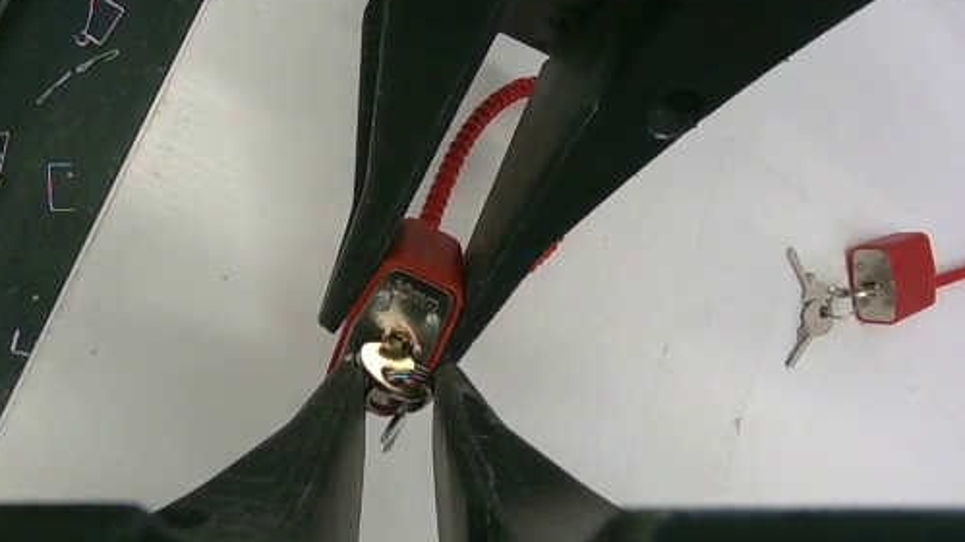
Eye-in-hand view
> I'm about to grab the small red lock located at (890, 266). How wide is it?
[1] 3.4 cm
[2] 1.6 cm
1
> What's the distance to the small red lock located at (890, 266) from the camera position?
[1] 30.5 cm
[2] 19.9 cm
1
